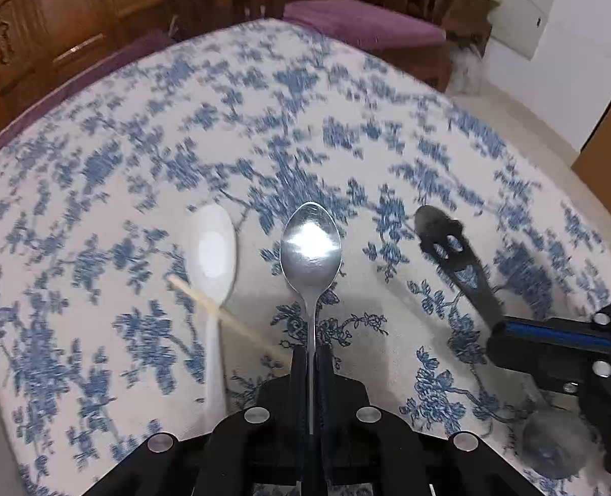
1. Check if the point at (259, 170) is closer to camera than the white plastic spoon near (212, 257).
No.
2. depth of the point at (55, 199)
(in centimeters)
23.3 centimeters.
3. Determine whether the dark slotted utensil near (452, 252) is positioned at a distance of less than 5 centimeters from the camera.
No.
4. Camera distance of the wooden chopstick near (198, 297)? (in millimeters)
177 millimeters.
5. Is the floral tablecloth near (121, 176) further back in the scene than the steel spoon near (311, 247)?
Yes.
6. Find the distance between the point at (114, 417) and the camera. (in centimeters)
13.6 centimeters.
